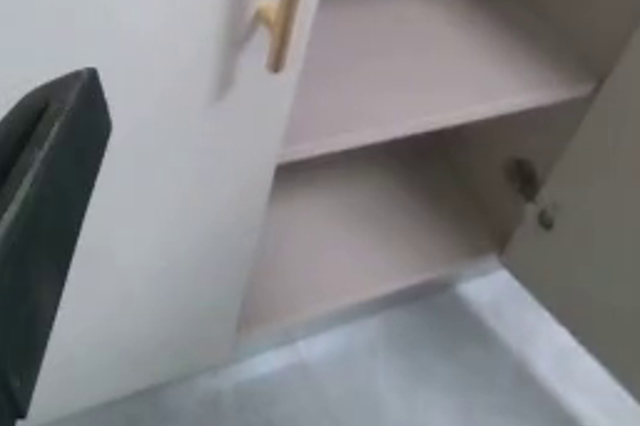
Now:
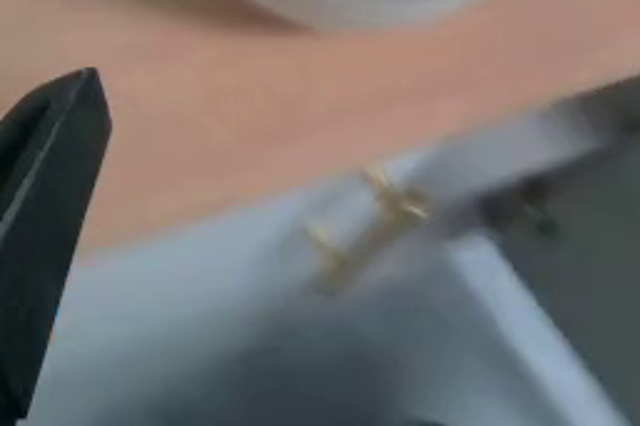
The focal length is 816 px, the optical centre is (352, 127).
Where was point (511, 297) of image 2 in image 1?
[535, 339]
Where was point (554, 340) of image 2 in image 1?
[585, 380]
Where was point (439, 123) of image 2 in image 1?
out of view
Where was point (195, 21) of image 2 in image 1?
out of view
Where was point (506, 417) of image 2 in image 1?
out of view
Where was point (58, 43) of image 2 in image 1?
out of view
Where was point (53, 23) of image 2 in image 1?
out of view
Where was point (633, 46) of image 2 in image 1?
out of view
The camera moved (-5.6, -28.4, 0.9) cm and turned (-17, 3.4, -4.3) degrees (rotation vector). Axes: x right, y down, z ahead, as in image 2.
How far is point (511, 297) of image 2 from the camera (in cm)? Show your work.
In image 1: (535, 339)
Lens distortion: small
With the camera's turn undone = (535, 339) rotated by (17, -3.4, 4.3) degrees = (473, 102)
Parallax in y = 102 − 297 = -195 px
Pixels from centre = 102 − 127 = -25 px
Depth = (focal length × move down − pixels from centre × move ahead) ÷ parallax = (816 × (-28.4) − (-25) × 0.9) ÷ (-195) = (-23174.4 − (-22.5)) ÷ (-195) = -23151.9 ÷ (-195) = 118.7 cm
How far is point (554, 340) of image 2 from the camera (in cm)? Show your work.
In image 1: (585, 380)
Lens distortion: small
With the camera's turn undone = (585, 380) rotated by (17, -3.4, 4.3) degrees = (514, 142)
Parallax in y = 142 − 340 = -198 px
Pixels from centre = 142 − 127 = 15 px
Depth = (focal length × move down − pixels from centre × move ahead) ÷ parallax = (816 × (-28.4) − 15 × 0.9) ÷ (-198) = (-23174.4 − 13.5) ÷ (-198) = -23187.9 ÷ (-198) = 117.1 cm
